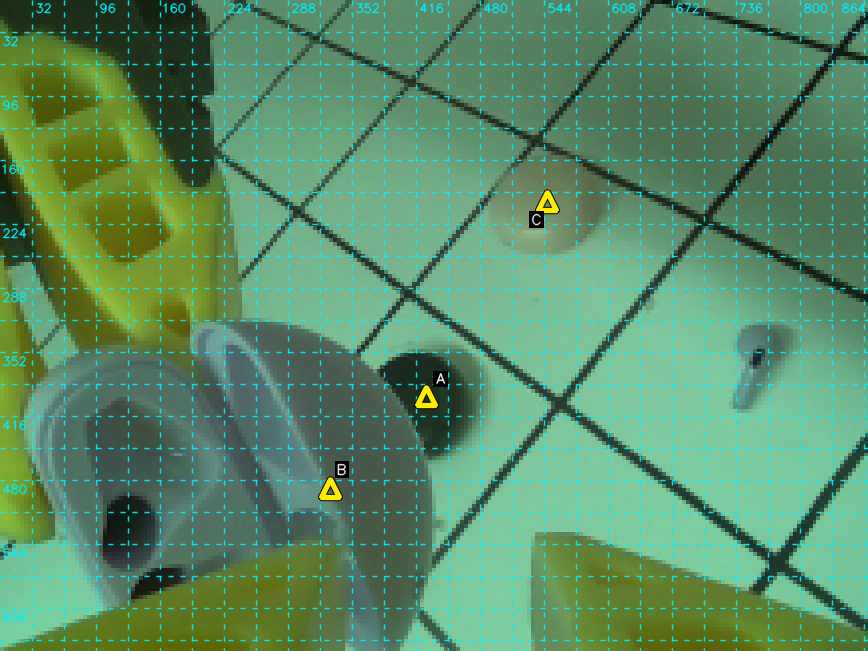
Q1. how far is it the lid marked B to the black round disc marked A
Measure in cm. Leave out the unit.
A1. 25.9

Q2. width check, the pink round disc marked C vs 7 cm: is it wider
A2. Nope.

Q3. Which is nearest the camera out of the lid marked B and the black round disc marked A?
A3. lid

